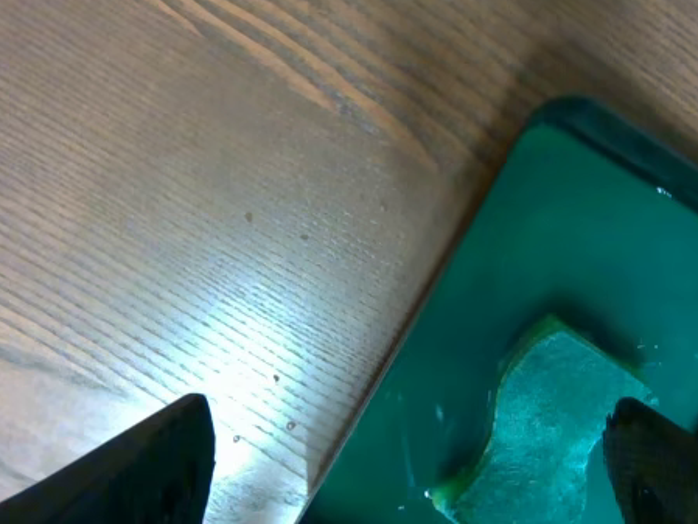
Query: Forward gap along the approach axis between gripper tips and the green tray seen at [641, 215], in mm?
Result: 183
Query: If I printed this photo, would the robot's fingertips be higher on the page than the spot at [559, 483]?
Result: yes
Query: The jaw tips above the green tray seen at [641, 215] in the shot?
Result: no
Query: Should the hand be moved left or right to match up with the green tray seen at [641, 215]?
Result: right
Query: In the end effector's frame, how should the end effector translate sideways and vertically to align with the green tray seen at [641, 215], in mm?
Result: right 126 and down 34
